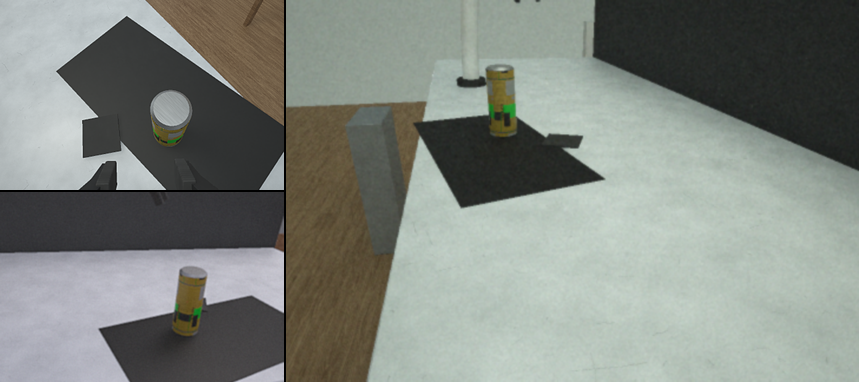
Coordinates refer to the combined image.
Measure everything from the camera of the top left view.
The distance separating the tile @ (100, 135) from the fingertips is 10.7 in.
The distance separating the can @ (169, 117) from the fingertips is 5.2 in.
